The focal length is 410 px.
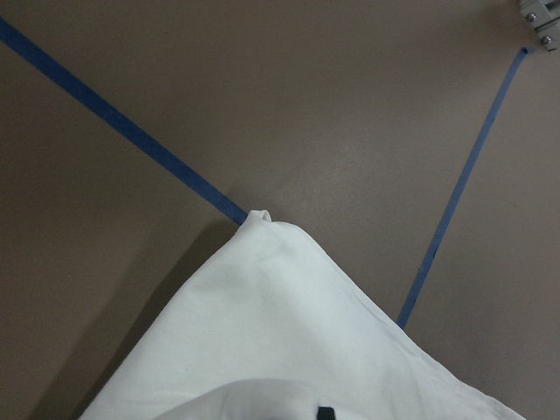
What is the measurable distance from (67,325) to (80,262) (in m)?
0.034

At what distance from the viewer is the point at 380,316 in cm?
30.7

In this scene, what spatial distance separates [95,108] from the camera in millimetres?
232

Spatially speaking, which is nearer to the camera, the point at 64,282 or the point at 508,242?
the point at 64,282

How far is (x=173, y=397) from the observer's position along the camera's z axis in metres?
0.225

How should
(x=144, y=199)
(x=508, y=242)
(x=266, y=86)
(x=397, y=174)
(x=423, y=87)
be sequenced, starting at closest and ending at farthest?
1. (x=144, y=199)
2. (x=266, y=86)
3. (x=397, y=174)
4. (x=423, y=87)
5. (x=508, y=242)

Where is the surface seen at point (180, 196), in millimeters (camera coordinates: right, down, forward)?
(-61, -10, 250)

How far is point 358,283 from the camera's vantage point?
12.01 inches

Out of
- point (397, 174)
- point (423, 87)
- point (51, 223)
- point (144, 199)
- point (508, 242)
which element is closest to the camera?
point (51, 223)

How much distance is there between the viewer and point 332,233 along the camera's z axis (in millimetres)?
299

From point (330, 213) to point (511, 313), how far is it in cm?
22.0

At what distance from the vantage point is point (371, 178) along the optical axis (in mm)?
321

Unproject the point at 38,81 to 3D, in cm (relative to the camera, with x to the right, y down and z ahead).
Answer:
(-13.1, -7.1, 22.0)

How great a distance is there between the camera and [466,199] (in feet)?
1.212

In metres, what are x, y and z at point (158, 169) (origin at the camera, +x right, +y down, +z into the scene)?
(-0.073, -0.026, 0.245)

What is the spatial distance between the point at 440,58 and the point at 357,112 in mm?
118

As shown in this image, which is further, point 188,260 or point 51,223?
point 188,260

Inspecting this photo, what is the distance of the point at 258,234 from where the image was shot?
0.839 feet

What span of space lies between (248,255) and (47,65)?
15.5 centimetres

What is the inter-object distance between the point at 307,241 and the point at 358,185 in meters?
0.068

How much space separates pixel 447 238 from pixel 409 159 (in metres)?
0.077

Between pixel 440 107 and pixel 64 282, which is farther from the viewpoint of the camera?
pixel 440 107

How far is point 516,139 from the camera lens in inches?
16.25
